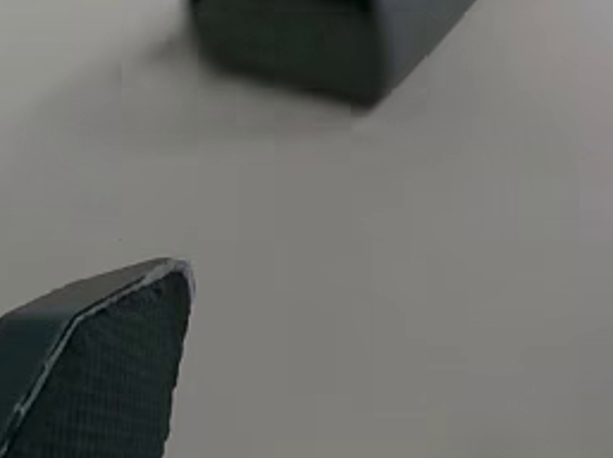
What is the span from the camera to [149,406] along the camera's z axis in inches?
3.63

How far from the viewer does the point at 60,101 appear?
0.851ft

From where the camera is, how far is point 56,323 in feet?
0.256

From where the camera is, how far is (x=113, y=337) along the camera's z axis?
84 millimetres

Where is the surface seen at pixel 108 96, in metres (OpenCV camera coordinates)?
(-0.052, -0.036, 0.261)

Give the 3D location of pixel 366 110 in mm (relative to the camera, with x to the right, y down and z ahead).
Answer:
(16, -32, 252)

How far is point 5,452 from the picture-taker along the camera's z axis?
66mm

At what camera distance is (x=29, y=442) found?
0.224 feet

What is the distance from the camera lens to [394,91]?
259 millimetres

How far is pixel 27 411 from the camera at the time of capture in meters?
0.068

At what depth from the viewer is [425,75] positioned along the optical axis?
0.266 m
